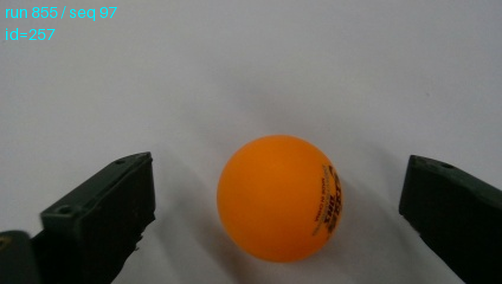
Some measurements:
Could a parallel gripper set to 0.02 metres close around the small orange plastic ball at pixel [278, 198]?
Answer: no
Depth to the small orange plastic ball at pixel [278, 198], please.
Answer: About 0.071 metres from the camera.
